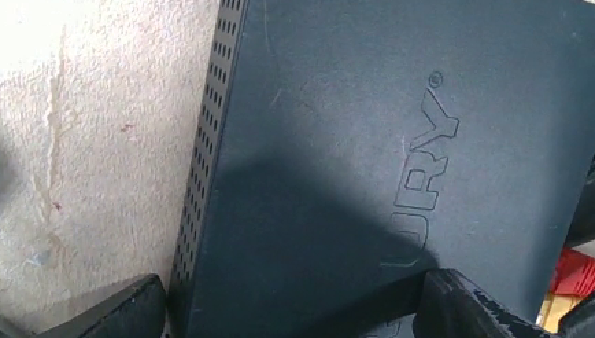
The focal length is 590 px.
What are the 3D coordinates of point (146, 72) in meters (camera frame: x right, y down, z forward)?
(-0.034, -0.022, 0.136)

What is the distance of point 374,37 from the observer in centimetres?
12.3

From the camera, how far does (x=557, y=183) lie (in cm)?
14.8

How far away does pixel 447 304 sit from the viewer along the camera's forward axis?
12.0 cm

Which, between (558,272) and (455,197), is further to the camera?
(558,272)

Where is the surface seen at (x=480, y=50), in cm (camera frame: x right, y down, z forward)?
(4.1, -2.7, 13.1)

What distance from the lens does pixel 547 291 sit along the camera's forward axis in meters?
0.158

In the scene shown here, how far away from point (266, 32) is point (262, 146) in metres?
0.023

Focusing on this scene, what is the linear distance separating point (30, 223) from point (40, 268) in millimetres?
12

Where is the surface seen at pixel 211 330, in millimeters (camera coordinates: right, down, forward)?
(-19, 35, 129)

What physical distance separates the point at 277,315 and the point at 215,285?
1.7cm

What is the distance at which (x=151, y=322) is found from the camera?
0.128 meters

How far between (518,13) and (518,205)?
47 mm

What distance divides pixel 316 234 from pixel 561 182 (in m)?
0.067

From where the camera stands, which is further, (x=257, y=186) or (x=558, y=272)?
(x=558, y=272)

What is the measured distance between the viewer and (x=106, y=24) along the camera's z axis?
131 mm

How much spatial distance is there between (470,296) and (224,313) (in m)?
0.053

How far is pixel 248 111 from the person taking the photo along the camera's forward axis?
0.119 metres

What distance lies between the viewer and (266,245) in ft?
0.419

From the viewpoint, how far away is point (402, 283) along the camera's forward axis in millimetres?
142
